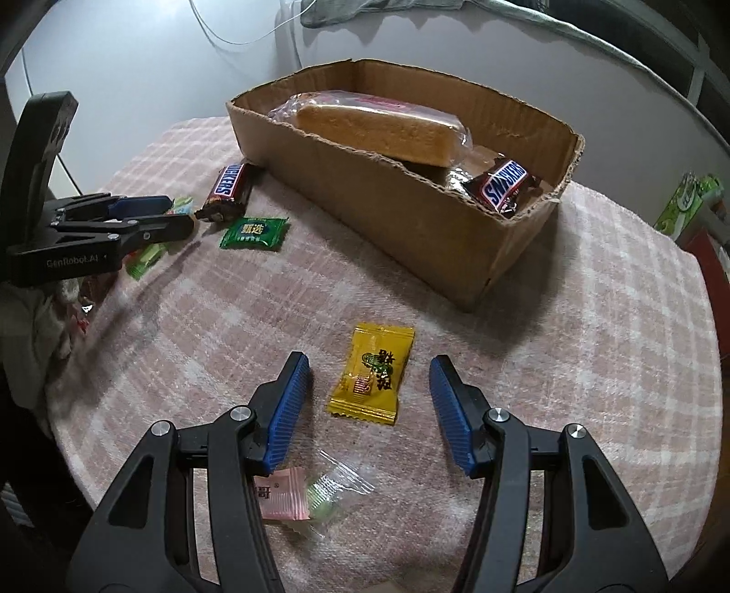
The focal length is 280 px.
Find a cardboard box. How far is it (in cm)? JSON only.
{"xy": [455, 246], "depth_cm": 11.0}
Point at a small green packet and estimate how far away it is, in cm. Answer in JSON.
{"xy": [264, 233], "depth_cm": 17.0}
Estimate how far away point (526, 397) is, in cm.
11.2
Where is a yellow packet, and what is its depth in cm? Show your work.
Position in the image: (366, 392)
Opposite edges: (345, 364), (401, 377)
Size in pixels = sqrt((401 - 345)^2 + (377 - 364)^2) = 57 px
Actual size: about 2.5 cm
Distance = focal length * actual size / size in pixels = 280 * 2.5 / 57 = 12.3 cm
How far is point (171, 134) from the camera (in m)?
0.322
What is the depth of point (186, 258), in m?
0.169
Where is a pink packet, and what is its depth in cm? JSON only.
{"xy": [279, 493], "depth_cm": 8.3}
